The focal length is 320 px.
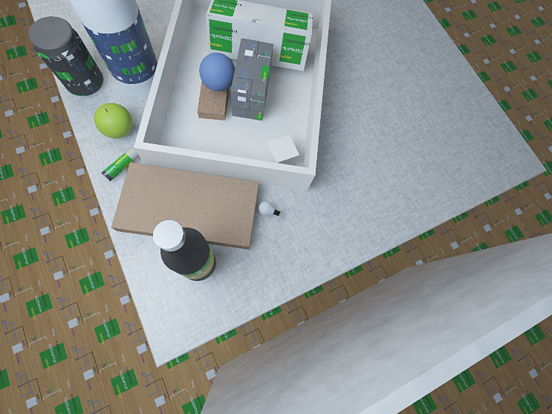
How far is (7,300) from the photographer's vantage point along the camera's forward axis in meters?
1.194

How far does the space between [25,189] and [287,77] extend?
1.251 metres

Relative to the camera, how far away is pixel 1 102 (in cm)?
142.5

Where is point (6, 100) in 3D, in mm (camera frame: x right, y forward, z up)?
(-1197, 1429, 472)

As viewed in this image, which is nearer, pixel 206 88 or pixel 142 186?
pixel 142 186

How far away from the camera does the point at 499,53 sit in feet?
5.887

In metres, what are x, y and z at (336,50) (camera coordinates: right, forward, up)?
(0.135, 0.715, 0.349)

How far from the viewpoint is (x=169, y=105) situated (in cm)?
63.1

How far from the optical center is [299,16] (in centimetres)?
62.1

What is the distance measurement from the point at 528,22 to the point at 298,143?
2.141 metres

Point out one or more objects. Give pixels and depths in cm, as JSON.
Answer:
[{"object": "bulb", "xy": [267, 209], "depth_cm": 56.4}, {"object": "block", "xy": [282, 151], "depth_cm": 57.5}, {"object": "ball", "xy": [217, 71], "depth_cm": 56.7}, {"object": "battery", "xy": [120, 164], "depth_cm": 56.8}]

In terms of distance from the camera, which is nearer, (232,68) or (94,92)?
(232,68)

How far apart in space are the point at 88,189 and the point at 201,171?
1006 mm

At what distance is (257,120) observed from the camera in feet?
2.096

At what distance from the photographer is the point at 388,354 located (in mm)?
476

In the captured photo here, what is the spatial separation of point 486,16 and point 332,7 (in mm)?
1691

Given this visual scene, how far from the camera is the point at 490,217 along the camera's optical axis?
148.7cm

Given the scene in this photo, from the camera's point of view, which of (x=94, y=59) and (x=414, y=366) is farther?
(x=94, y=59)
